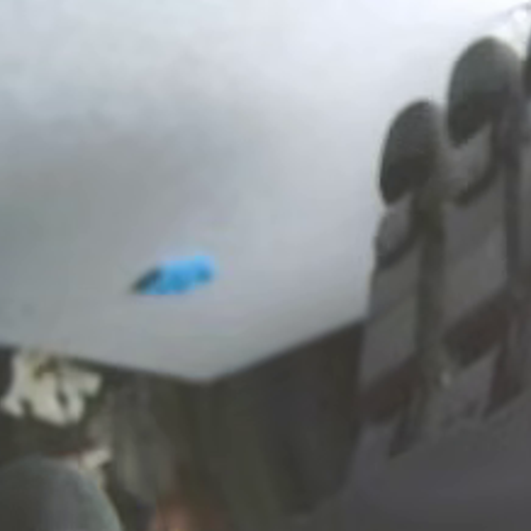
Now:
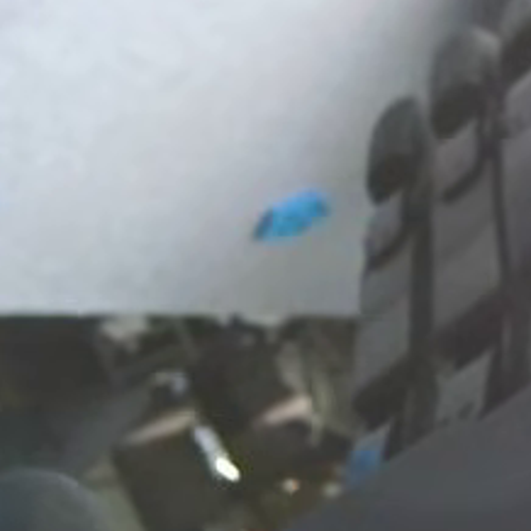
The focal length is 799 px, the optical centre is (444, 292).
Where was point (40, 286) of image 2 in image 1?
out of view
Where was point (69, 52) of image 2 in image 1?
[48, 102]
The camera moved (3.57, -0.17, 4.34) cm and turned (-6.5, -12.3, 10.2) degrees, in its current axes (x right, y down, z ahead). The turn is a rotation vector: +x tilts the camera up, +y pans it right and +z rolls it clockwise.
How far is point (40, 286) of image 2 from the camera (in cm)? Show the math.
Match in image 1: out of view, so can't triangulate
Depth by eye ≈ 44.5 cm
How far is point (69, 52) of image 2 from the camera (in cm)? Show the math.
Match in image 1: (48, 102)
Lens distortion: small
With the camera's turn undone = (48, 102) rotated by (6.5, 12.3, -10.2) degrees = (203, 79)
Parallax in x = 203 - 69 = 134 px
Pixels from centre = 203 - 444 = -241 px
Depth = (focal length · move right - pixels from centre · move ahead) / parallax = (799 · 3.57 - (-241) · 4.34) / 134 = (2852.43 - (-1045.94)) / 134 = 3898.37 / 134 = 29.1 cm
